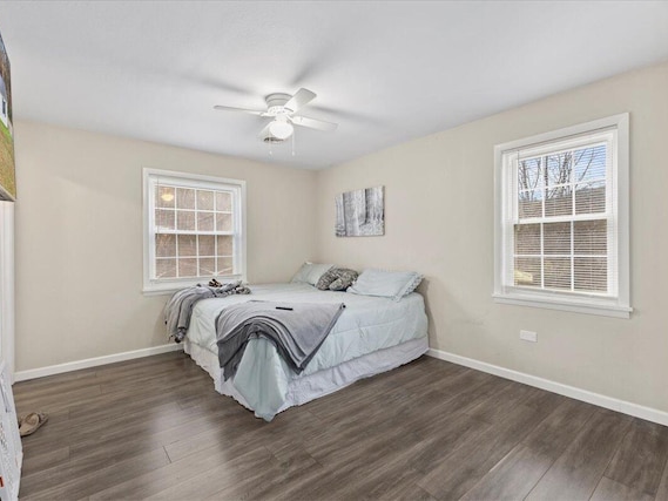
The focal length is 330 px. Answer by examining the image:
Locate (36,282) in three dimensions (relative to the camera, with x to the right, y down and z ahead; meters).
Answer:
(-2.89, 0.31, 3.16)

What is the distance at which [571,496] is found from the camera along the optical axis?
5.40ft

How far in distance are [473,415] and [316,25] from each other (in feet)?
9.17

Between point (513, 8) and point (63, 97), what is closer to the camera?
point (513, 8)

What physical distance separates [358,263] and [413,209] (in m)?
1.16

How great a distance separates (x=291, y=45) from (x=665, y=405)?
3472 millimetres

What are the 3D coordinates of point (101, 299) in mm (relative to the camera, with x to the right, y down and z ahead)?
(-2493, 528, 3490)

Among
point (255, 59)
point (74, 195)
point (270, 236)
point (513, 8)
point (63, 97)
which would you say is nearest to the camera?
point (513, 8)

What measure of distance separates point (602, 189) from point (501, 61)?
1.30m

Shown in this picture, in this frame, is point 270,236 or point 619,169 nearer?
point 619,169

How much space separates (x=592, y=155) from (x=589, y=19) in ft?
3.79

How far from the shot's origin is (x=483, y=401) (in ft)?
8.61

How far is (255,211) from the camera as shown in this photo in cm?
468

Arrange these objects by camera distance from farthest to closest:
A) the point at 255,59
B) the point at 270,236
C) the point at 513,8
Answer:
the point at 270,236
the point at 255,59
the point at 513,8

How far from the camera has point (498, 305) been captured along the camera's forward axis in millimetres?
3158

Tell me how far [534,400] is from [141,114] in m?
4.21

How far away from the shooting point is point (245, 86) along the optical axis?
8.28ft

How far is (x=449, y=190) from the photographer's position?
354cm

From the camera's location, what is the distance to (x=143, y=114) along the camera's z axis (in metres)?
3.03

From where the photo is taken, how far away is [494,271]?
317 cm

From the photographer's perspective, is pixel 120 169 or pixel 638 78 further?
pixel 120 169

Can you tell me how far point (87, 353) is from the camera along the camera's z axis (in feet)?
11.2

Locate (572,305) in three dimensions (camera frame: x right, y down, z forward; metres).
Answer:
(1.94, 0.45, 2.69)
